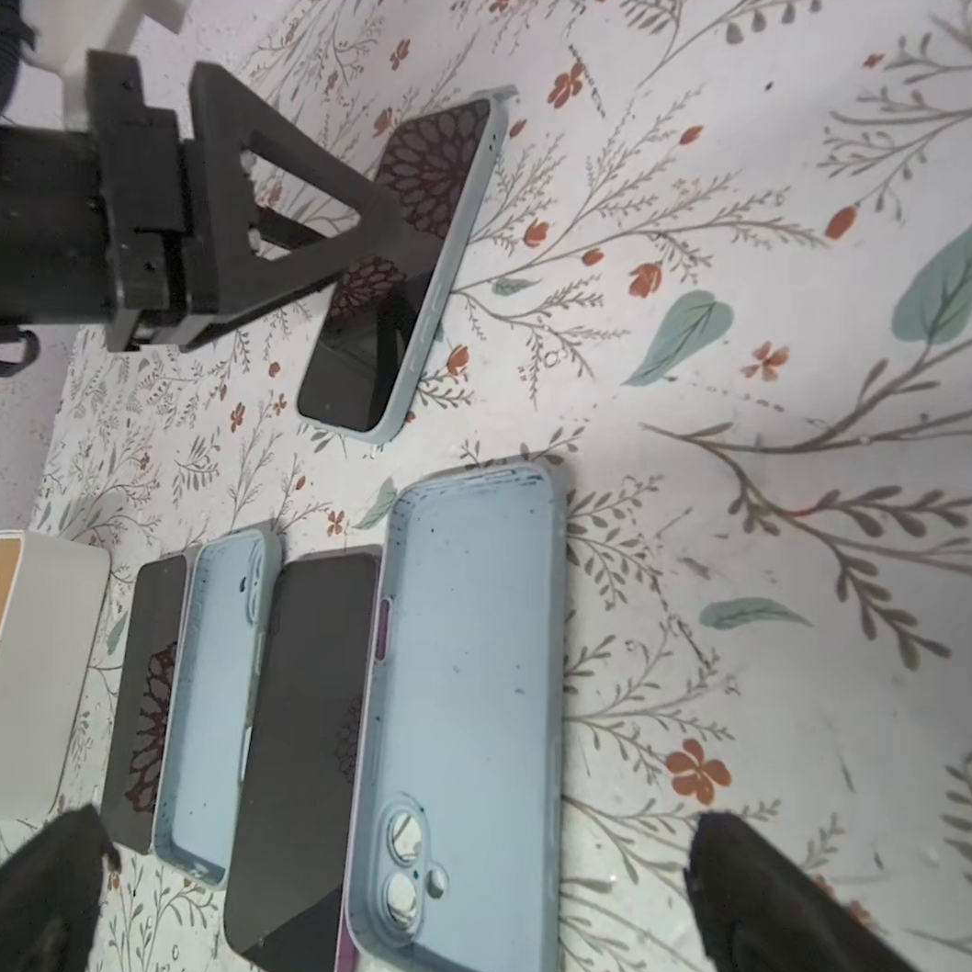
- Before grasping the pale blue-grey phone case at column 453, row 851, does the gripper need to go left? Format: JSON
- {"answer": false}
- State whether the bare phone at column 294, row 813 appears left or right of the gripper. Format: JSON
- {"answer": "left"}
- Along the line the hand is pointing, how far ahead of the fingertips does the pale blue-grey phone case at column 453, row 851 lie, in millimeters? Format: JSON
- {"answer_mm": 66}
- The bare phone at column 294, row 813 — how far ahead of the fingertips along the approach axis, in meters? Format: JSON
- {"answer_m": 0.105}
